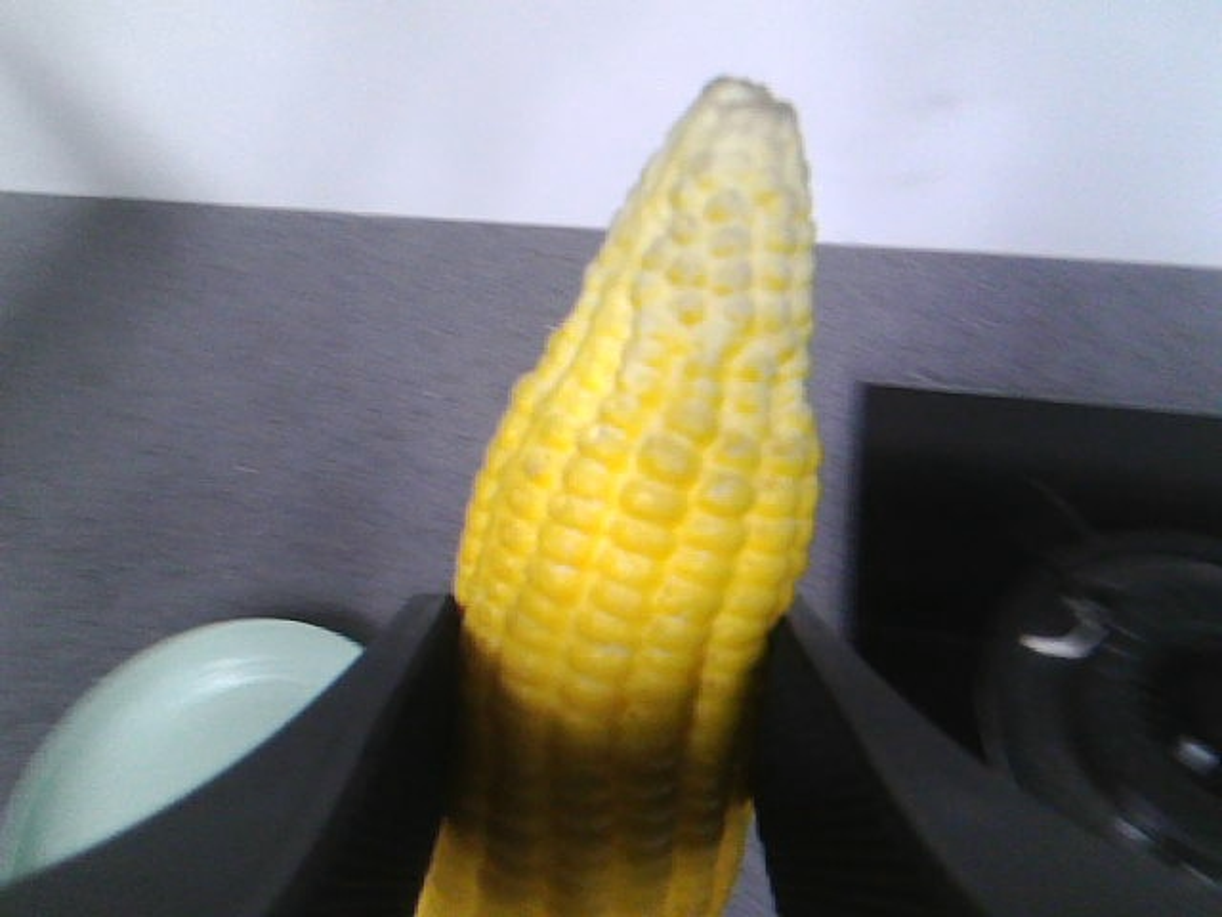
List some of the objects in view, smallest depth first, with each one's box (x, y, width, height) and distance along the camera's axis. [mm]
black gas stove: [853, 386, 369, 497], 437 mm
light green plate: [0, 619, 361, 264], 457 mm

